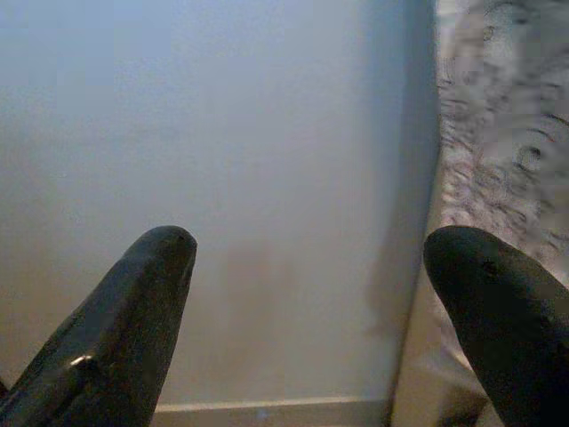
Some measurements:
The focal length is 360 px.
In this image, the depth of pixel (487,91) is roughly 29.5 centimeters.
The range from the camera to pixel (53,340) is 6.0 centimeters.
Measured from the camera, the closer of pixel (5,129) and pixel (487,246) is pixel (487,246).
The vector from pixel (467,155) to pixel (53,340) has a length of 33.0 centimeters.
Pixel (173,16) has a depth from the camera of 36.8 centimeters.
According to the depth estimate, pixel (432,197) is 47.1 centimeters from the camera.
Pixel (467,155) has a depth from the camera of 31.5 centimeters.
